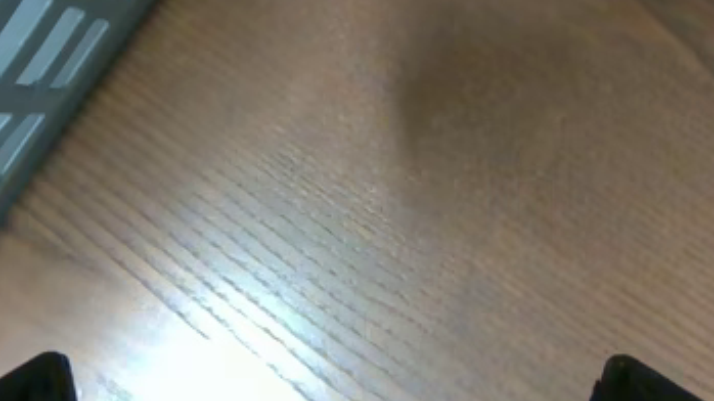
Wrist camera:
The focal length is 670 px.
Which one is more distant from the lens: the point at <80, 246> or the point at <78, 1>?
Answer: point at <80, 246>
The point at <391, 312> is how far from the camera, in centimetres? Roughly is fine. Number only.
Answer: 26
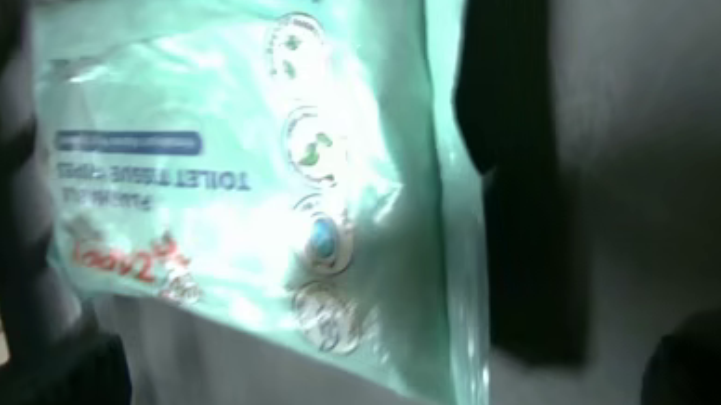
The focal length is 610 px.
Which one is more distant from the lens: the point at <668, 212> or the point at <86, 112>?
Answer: point at <86, 112>
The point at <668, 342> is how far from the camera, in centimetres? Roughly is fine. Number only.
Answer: 9
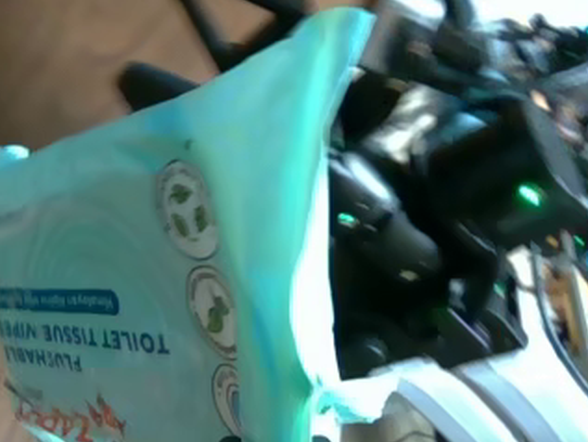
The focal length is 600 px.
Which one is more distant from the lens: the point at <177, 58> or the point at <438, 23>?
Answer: point at <177, 58>
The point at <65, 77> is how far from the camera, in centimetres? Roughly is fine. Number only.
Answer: 45
